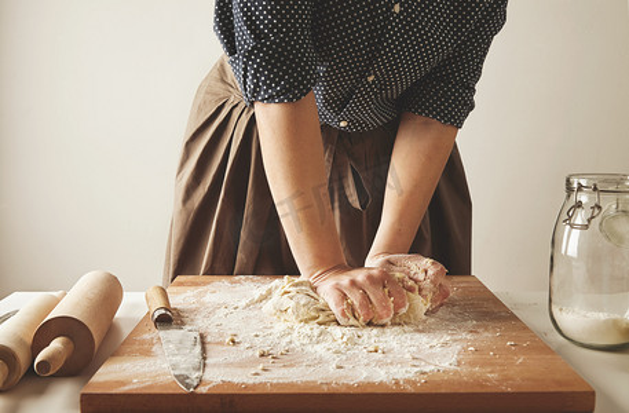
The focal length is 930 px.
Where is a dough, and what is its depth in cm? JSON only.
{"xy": [318, 310], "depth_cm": 119.9}
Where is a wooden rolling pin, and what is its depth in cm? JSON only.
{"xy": [76, 325], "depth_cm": 108.4}
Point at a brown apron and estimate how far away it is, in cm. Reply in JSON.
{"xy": [247, 205], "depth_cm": 150.4}
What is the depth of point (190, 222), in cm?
156.4
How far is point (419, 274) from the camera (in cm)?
125.8
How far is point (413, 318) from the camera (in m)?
1.22
